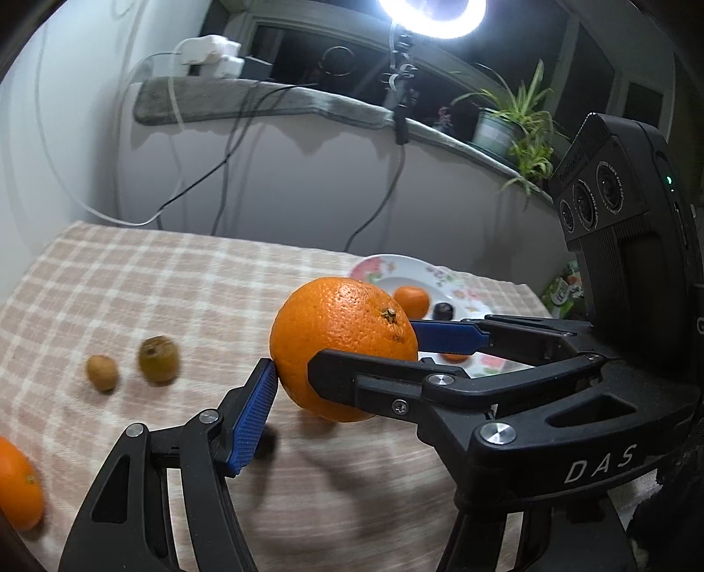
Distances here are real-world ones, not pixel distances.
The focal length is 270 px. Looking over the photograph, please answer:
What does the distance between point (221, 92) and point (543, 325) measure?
471 millimetres

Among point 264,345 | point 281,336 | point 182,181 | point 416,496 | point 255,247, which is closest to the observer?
point 281,336

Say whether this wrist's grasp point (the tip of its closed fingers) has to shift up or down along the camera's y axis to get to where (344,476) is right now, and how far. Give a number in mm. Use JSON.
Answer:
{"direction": "down", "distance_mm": 82}

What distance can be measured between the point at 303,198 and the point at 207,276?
263mm

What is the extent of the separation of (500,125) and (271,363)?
646 mm

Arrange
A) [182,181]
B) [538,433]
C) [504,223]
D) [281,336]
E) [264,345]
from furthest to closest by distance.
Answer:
1. [504,223]
2. [182,181]
3. [264,345]
4. [281,336]
5. [538,433]

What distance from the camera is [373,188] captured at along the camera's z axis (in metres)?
0.459

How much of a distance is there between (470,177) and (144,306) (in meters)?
0.560

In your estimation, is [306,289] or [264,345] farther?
[264,345]

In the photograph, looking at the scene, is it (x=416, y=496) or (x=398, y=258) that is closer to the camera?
(x=416, y=496)

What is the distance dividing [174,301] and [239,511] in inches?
7.08

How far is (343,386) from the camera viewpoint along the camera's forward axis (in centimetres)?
8.8

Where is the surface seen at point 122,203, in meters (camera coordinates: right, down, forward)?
(-0.430, -0.170, 0.365)

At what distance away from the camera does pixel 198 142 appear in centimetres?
34.3

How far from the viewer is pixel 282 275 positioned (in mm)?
282

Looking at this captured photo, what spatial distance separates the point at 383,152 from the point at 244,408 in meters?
0.446

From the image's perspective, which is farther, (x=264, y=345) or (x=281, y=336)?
(x=264, y=345)

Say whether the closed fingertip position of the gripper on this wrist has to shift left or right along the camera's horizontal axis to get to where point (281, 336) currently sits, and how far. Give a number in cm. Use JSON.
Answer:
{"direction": "left", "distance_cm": 2.8}

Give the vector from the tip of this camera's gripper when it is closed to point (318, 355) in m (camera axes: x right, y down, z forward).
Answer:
(-0.010, -0.013, -0.038)

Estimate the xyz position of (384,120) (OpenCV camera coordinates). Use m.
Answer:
(0.060, -0.273, 0.366)

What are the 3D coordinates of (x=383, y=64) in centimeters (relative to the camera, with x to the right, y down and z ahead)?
(6.9, -44.1, 38.1)

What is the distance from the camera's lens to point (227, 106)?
0.311 metres

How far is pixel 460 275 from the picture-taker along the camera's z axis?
41.2 centimetres

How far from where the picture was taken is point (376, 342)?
0.106m

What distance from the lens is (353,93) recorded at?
419 millimetres

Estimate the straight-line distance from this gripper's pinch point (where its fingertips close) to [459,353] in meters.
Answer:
0.065

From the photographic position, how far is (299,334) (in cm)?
10.7
